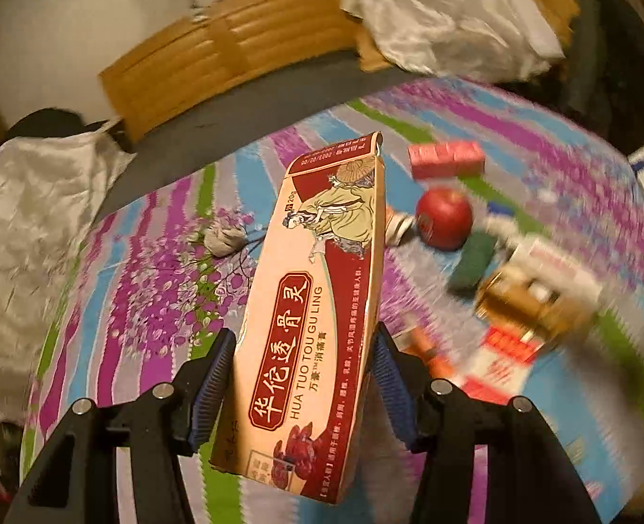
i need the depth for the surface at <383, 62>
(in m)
It's roughly 0.976 meters from the lens.

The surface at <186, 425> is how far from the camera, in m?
The surface at <186, 425> sits about 0.060 meters away.

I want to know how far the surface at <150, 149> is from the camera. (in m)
Somewhere near 1.138 meters.

